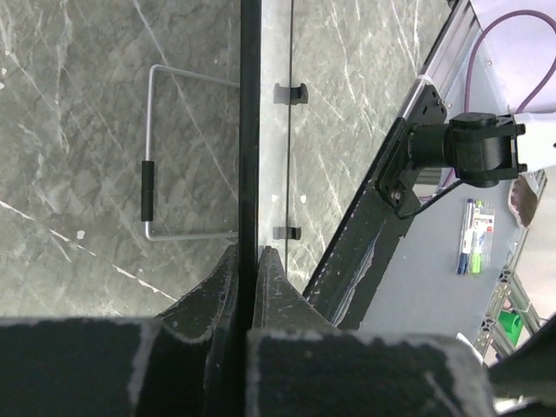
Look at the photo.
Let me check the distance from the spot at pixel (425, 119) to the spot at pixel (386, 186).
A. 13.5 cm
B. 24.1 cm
A
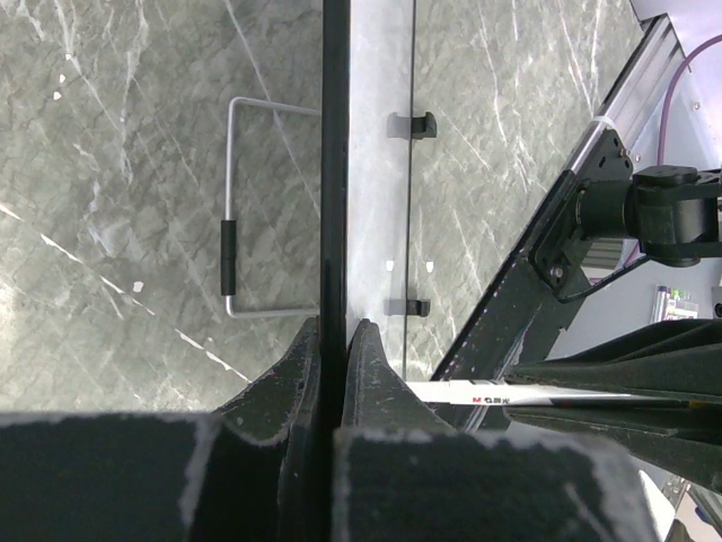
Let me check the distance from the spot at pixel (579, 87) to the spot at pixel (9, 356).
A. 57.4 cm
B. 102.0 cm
A
